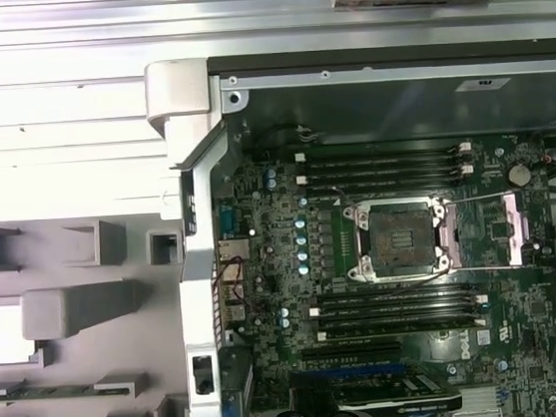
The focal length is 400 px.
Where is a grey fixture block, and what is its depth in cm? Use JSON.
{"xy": [56, 314], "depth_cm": 22.7}
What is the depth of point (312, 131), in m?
0.33
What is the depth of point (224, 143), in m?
0.23
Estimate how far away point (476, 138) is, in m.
0.37
